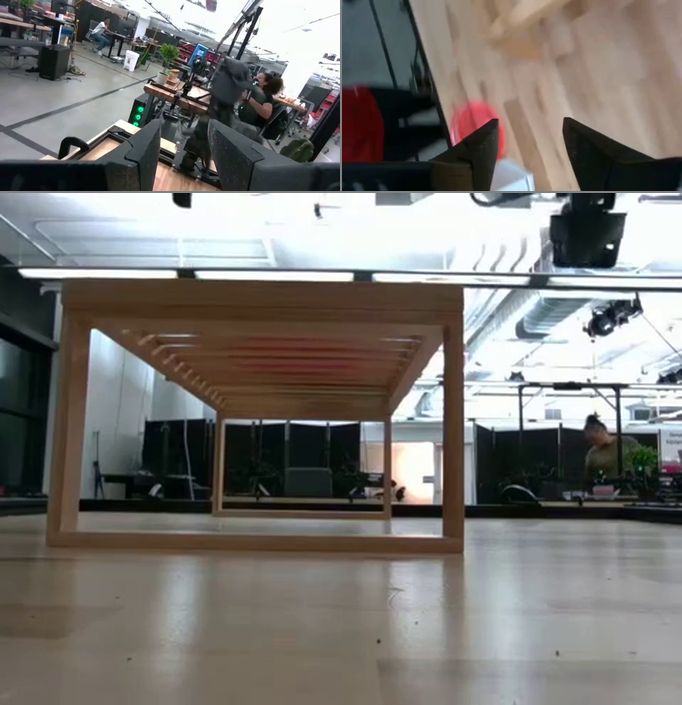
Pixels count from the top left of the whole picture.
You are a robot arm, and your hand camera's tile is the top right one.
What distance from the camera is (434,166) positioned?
3.6cm

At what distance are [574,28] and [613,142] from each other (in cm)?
28.4

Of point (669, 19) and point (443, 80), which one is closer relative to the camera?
point (669, 19)

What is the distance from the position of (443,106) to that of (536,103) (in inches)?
10.40

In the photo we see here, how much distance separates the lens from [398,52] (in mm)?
1531

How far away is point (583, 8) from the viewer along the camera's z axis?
301 millimetres

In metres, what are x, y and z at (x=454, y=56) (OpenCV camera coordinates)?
(-0.155, -0.102, 0.438)

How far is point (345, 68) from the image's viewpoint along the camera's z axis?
1.91 metres

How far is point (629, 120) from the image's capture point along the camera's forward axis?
0.28 m

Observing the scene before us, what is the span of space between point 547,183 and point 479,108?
0.22 m

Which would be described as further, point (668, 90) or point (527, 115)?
point (527, 115)

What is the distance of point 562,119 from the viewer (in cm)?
33.0

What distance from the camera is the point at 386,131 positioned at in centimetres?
64.0

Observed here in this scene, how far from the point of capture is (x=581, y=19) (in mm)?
304

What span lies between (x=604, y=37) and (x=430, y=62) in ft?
1.42

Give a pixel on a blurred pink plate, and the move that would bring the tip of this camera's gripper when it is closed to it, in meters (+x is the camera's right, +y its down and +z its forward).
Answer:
(470, 122), offset (-0.124, 0.047, 0.320)

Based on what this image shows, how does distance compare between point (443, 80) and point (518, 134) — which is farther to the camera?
point (443, 80)

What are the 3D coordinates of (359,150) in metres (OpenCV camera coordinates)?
(-0.492, 0.170, 0.538)
